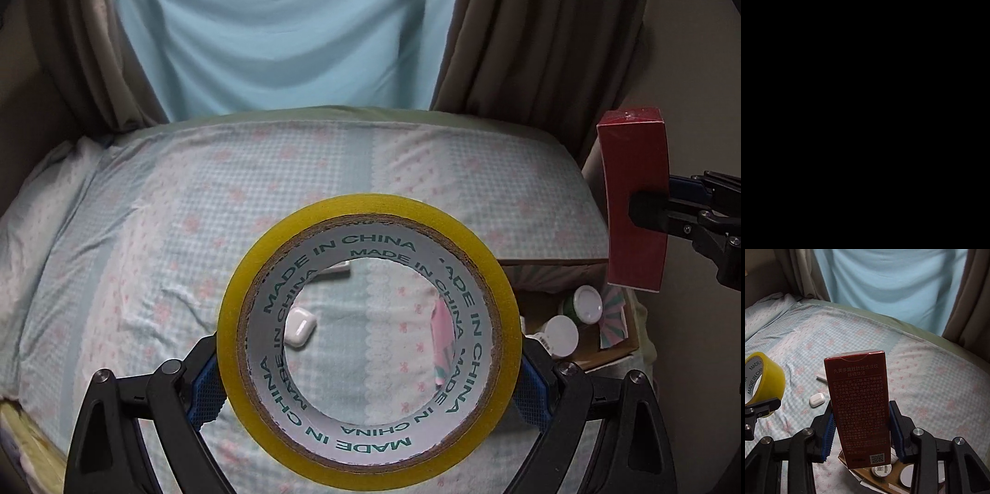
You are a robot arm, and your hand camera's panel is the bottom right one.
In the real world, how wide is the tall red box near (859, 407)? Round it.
about 4 cm
